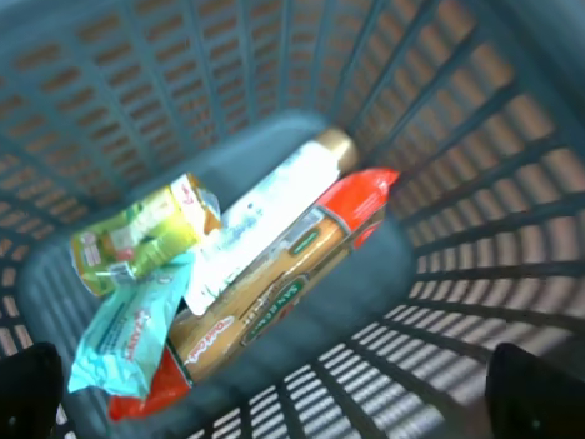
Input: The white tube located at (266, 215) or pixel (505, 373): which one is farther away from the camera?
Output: the white tube located at (266, 215)
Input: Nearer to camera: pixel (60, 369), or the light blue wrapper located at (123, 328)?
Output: pixel (60, 369)
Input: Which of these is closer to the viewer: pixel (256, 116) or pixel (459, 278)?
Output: pixel (459, 278)
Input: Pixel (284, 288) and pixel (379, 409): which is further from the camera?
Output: pixel (284, 288)
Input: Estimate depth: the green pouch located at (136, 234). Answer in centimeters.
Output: 35.9 centimetres
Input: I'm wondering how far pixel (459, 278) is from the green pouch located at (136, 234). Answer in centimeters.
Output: 27.4 centimetres
